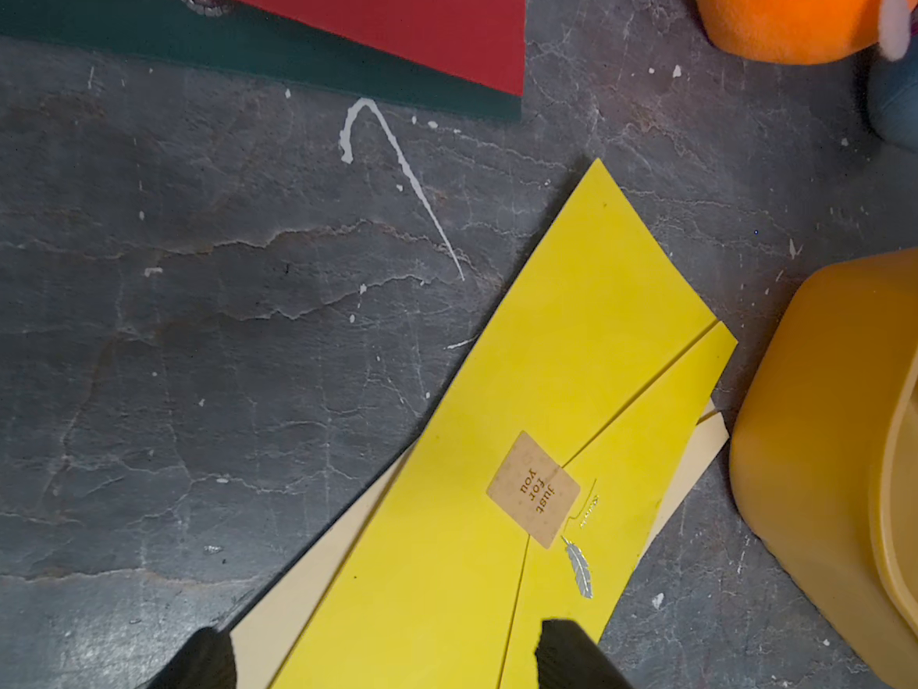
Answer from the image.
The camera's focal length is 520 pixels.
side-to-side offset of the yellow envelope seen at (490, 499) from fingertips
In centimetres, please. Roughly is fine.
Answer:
right by 4cm
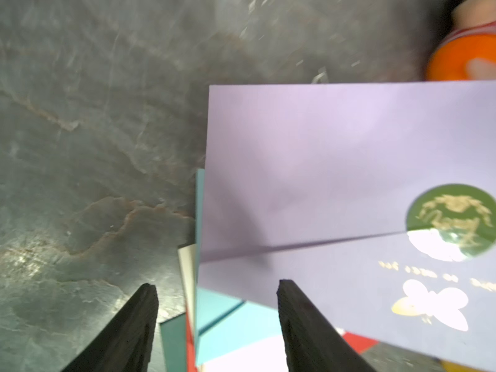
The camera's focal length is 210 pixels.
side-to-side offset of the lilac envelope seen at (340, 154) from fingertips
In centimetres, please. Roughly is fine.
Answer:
right by 7cm
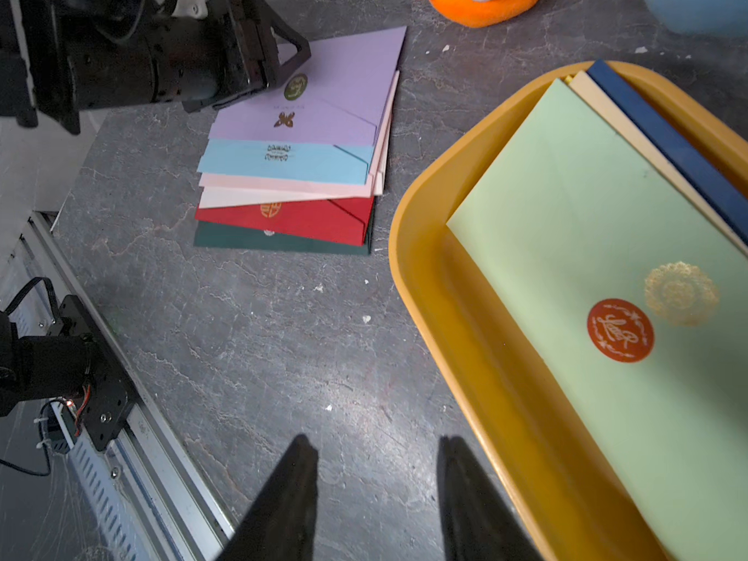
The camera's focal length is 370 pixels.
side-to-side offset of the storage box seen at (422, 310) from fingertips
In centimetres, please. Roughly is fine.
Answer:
right by 2cm
